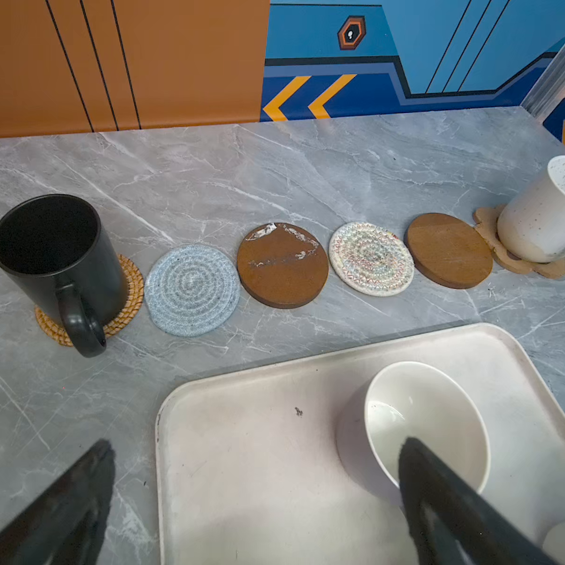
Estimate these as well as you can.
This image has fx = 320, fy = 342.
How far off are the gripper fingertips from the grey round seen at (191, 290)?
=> About 26.8 cm
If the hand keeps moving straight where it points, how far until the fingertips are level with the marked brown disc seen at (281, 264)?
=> About 27.6 cm
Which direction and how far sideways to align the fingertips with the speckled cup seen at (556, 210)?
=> 33.6 cm right
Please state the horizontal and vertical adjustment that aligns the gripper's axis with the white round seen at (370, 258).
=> 14.3 cm right; 7.0 cm down
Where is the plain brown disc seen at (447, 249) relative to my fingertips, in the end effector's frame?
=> 24.8 cm right; 6.5 cm down; 31.3 cm forward
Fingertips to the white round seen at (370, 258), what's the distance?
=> About 33.8 cm
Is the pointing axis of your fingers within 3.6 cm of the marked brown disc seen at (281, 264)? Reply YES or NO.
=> NO
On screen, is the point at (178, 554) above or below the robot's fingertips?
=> Below
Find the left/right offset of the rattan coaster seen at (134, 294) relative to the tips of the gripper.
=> 13.0 cm left
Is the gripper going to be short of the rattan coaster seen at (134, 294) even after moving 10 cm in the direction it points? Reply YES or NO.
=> YES
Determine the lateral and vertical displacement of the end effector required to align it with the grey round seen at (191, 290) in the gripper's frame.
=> 6.9 cm left; 8.2 cm down
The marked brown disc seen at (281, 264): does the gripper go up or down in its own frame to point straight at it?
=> Down
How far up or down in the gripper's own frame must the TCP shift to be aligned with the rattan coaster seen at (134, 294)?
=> 8.1 cm down
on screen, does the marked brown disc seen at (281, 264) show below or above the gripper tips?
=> Above
